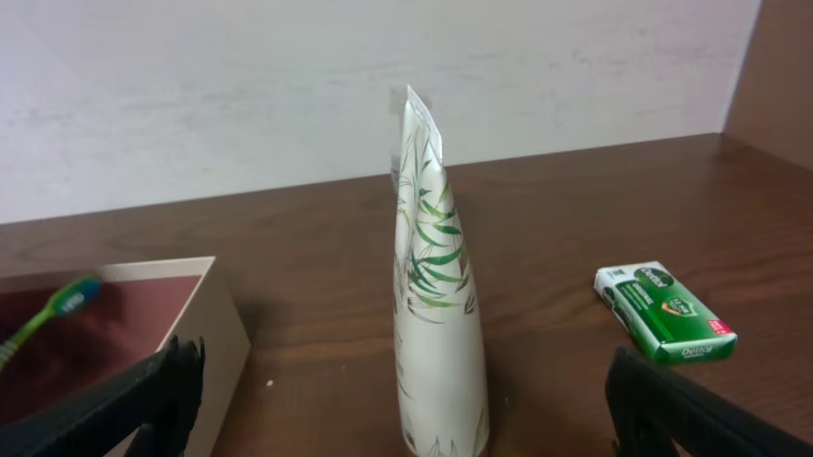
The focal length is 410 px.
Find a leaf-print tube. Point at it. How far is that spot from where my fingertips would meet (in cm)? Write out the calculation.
Where the fingertips would meet: at (401, 378), depth ~ 9.5 cm
Leaf-print tube: at (438, 348), depth ~ 17.9 cm
Forward = object depth - fingertip depth = 17.9 - 9.5 = 8.4 cm
Right of the fingertips ~ 1.6 cm
Down from the fingertips ~ 1.8 cm
Total distance = sqrt(forward**2 + right**2 + down**2) = sqrt(8.4**2 + 1.6**2 + 1.8**2) = 8.7 cm
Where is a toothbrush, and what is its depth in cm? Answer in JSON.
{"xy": [80, 291], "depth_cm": 29.1}
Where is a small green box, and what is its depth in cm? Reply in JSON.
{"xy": [678, 331], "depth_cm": 27.4}
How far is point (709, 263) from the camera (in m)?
0.370
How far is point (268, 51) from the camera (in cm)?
50.6
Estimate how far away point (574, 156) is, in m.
0.600
